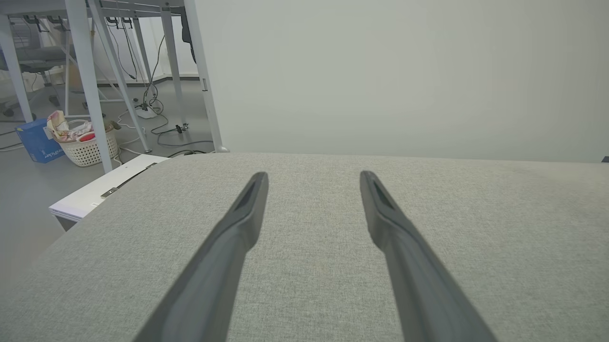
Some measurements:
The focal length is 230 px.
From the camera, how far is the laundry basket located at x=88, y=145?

It's 43.5 in away.

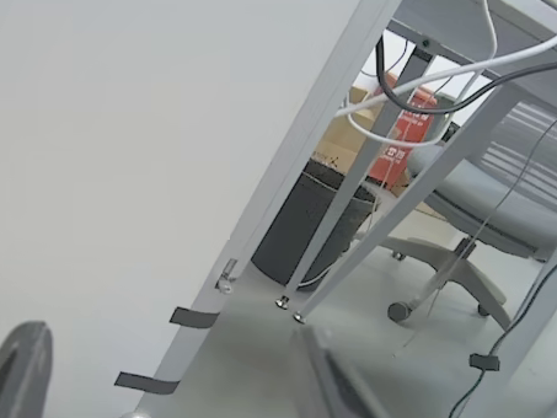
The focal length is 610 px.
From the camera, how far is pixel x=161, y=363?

It's 23.4 in away.

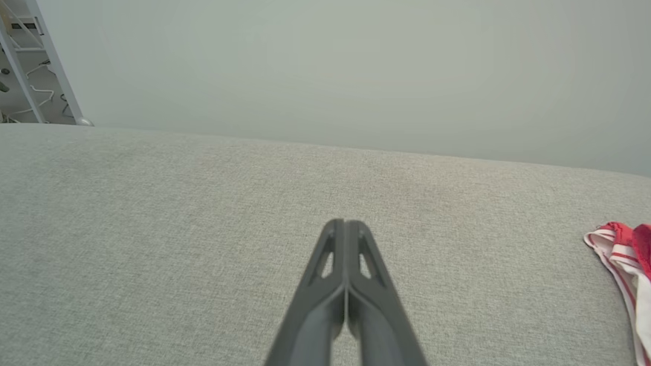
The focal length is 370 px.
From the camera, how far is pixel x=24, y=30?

It's 102.4 in away.

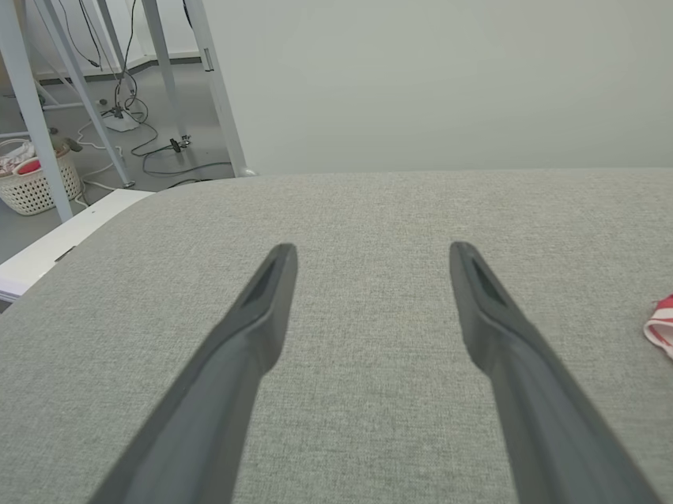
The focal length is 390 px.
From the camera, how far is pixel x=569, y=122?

It's 21.4 in away.

